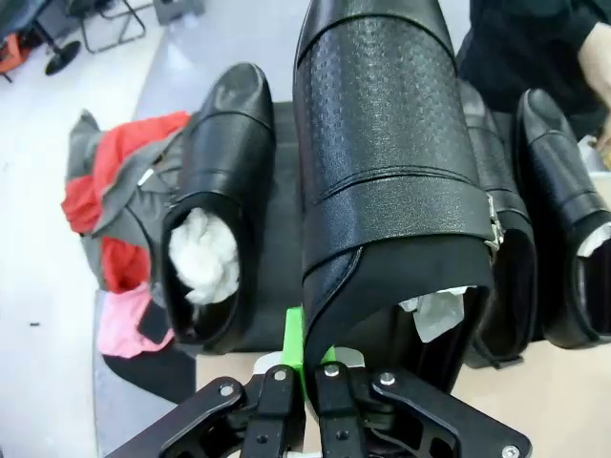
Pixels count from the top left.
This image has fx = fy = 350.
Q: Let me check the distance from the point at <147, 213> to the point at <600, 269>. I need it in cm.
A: 68.9 cm
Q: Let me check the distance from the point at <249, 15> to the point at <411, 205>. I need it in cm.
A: 225.0 cm
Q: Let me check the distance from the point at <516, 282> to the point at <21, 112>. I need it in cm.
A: 303.8 cm
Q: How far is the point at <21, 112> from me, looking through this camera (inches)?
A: 73.7 in
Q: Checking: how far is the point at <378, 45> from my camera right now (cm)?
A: 11.0 cm
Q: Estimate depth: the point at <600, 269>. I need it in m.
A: 0.251 m
